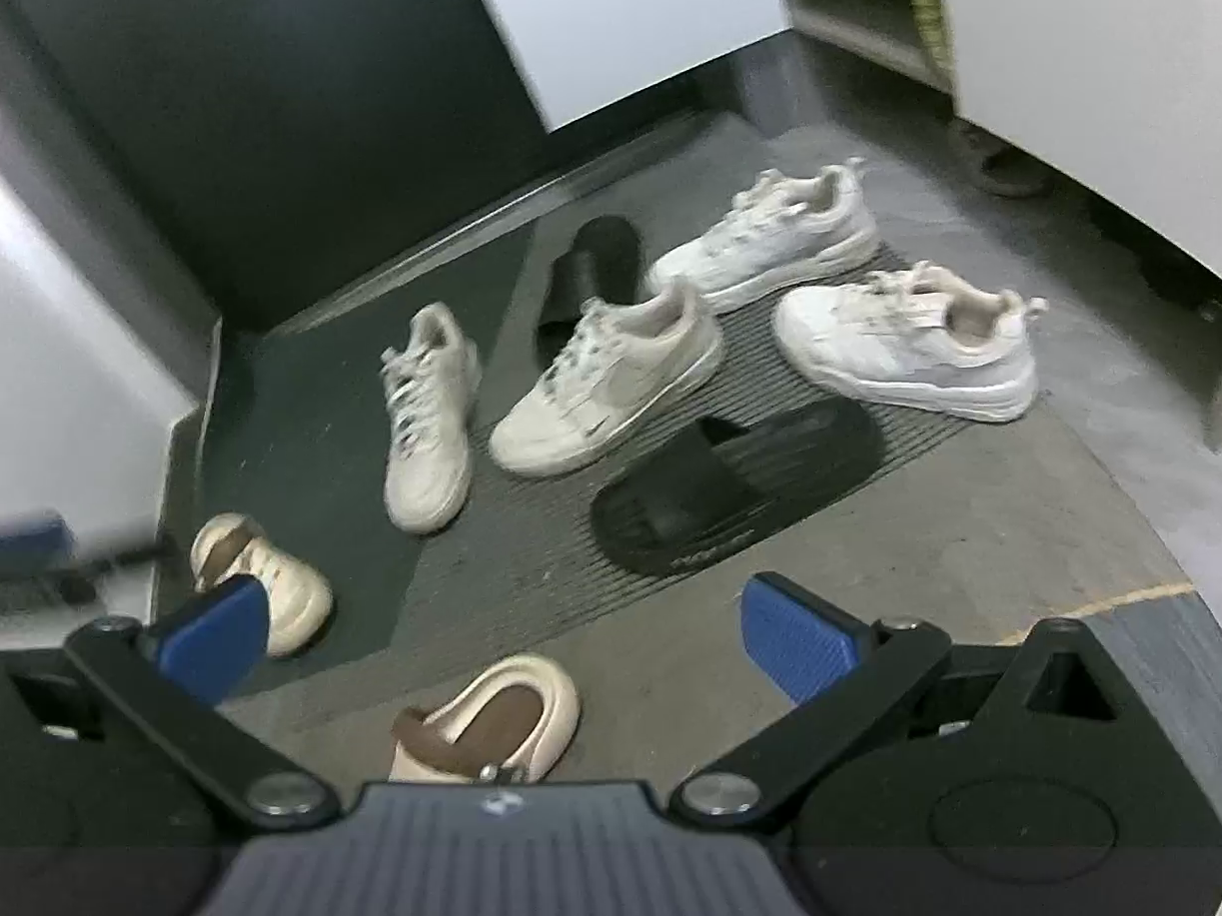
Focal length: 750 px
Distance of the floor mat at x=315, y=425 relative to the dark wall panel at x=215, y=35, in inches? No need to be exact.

24 in.

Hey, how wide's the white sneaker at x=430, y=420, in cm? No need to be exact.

10 cm.

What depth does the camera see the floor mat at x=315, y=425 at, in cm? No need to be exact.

104 cm.

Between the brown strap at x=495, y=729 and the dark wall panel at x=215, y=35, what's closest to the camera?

The brown strap.

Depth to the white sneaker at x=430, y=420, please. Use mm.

827 mm.

